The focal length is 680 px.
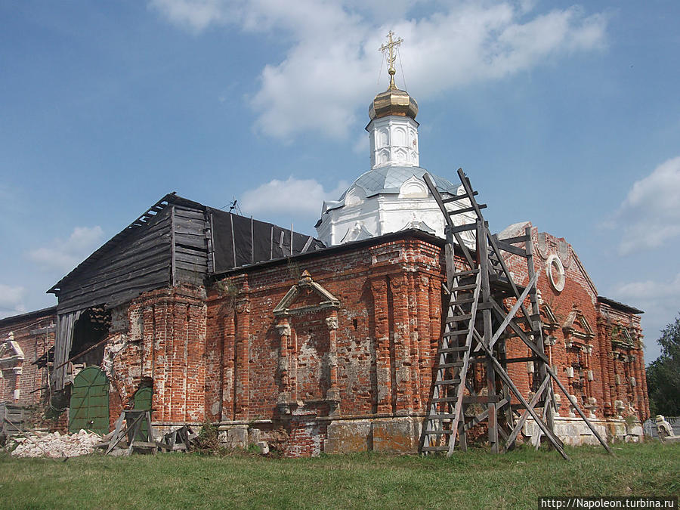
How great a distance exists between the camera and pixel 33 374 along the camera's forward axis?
2056 centimetres

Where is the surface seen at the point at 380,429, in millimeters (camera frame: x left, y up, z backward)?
(-761, -3285, -12711)

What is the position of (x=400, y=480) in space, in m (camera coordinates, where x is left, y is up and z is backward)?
(-0.83, -3.13, -9.34)

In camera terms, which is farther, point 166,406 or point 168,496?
point 166,406

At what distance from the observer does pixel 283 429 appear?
14.4 m

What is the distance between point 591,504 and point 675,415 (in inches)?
1270

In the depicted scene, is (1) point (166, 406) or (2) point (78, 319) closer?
(1) point (166, 406)

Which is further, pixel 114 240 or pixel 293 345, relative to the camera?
pixel 114 240

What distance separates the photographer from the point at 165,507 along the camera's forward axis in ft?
28.3

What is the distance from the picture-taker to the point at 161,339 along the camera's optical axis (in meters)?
15.8

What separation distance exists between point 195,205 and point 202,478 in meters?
8.43

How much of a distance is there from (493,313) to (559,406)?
181 inches

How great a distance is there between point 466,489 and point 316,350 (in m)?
6.06

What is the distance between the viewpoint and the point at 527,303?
1645 cm

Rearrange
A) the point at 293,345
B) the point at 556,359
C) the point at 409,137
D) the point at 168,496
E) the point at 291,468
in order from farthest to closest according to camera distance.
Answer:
the point at 409,137
the point at 556,359
the point at 293,345
the point at 291,468
the point at 168,496

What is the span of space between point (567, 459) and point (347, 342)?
4.74 m

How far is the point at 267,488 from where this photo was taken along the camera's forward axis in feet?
30.9

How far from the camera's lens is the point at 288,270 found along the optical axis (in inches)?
602

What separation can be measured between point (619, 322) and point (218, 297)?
13.3m

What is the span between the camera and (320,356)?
1426 centimetres

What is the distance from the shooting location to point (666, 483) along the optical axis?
8.41 m

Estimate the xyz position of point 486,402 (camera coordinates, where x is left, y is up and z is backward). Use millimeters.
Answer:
(-2643, -2650, -12148)

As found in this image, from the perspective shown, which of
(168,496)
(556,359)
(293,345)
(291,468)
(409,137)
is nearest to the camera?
(168,496)
